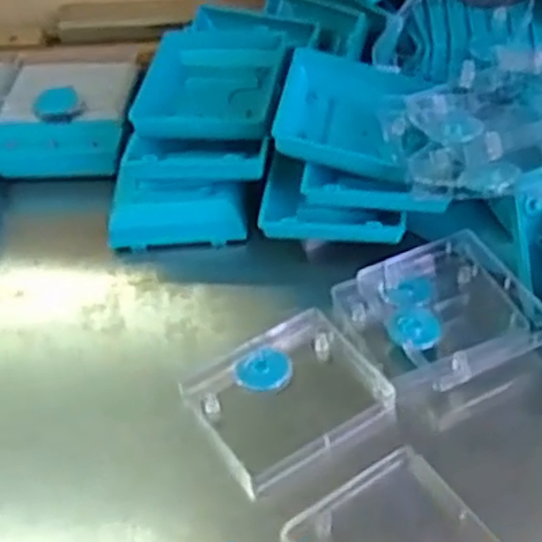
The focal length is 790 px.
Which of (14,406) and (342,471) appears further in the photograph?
(14,406)

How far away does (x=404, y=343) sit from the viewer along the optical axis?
0.459 m

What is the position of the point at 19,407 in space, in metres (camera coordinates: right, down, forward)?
(-0.146, 0.081, 0.477)

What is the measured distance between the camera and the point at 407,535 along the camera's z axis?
15.08 inches

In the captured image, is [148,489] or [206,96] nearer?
[148,489]

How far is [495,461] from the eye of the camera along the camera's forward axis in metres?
0.422

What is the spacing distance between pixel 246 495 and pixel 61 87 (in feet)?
1.209

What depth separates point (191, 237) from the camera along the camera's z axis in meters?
0.565

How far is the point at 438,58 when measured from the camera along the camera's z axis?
0.555 metres

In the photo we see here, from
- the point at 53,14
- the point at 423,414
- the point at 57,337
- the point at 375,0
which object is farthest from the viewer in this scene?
the point at 53,14

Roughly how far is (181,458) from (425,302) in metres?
0.181

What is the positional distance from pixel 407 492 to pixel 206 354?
0.158m

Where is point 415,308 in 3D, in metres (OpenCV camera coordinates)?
(0.093, 0.024, 0.499)

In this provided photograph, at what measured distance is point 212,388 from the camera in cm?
46.6

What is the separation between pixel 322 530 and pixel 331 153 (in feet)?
0.801

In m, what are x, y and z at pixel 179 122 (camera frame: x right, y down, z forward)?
(-0.063, -0.103, 0.579)

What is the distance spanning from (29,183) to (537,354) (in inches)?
16.08

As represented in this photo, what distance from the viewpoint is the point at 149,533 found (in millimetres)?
415

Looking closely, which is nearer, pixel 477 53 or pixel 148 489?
pixel 148 489

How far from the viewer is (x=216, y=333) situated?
19.93 inches

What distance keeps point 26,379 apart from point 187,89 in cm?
24.6

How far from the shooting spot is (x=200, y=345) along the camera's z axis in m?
0.500

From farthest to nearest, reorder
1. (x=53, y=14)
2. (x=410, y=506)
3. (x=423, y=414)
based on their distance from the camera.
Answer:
(x=53, y=14) → (x=423, y=414) → (x=410, y=506)
